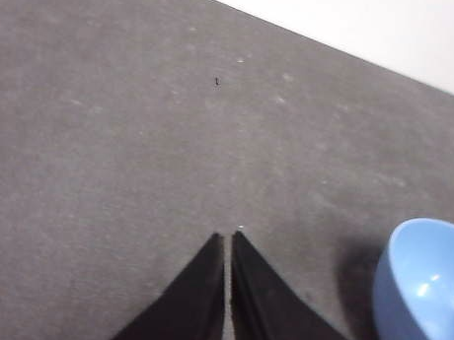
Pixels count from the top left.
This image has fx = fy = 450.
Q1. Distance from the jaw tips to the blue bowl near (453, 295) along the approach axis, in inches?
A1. 5.8 in ahead.

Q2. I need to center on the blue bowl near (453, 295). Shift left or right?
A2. From what I can see, right.

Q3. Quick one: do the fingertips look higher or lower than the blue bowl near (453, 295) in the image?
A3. The fingertips are higher in the image.

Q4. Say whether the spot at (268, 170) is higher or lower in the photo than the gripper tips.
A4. The spot at (268, 170) is higher in the photo.

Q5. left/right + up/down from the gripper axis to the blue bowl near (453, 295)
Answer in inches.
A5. Move 6.1 in to the right and 5.5 in down.

